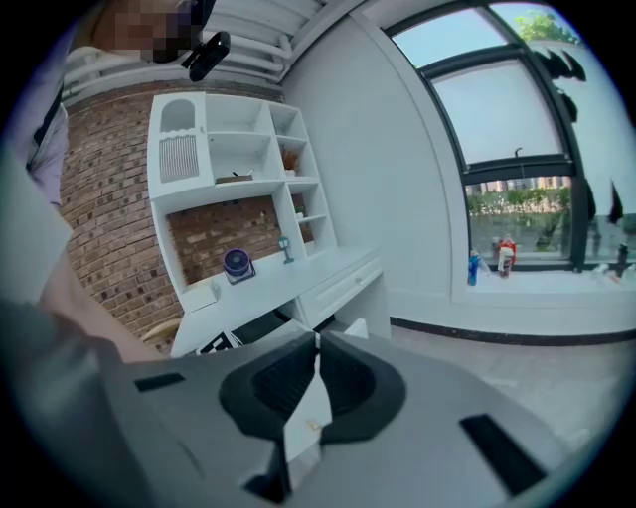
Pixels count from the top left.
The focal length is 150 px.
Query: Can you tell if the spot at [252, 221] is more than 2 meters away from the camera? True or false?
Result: False.
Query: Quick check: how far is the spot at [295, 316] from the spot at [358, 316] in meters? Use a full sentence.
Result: The 3D distance between the spot at [295, 316] and the spot at [358, 316] comes to 0.748 meters.
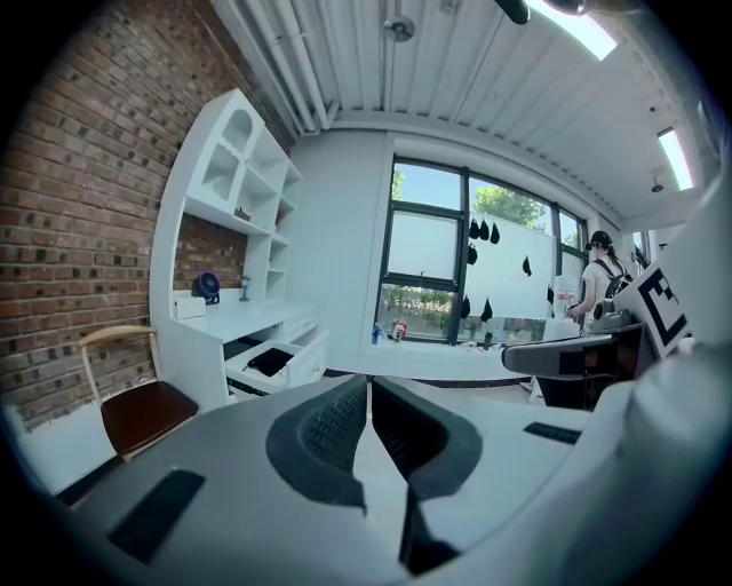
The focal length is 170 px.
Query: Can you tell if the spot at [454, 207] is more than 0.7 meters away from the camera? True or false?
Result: True.
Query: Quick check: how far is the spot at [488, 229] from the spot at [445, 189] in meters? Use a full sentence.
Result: The 3D distance between the spot at [488, 229] and the spot at [445, 189] comes to 0.733 meters.
